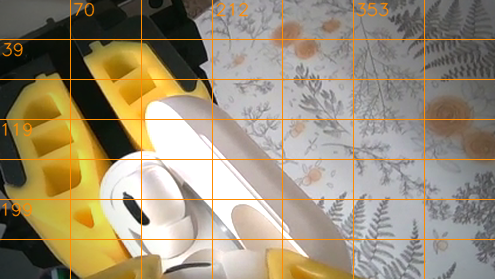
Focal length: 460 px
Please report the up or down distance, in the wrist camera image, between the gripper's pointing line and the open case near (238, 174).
up: 20 mm
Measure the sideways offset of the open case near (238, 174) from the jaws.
right: 5 mm
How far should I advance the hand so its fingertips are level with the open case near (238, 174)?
8 mm
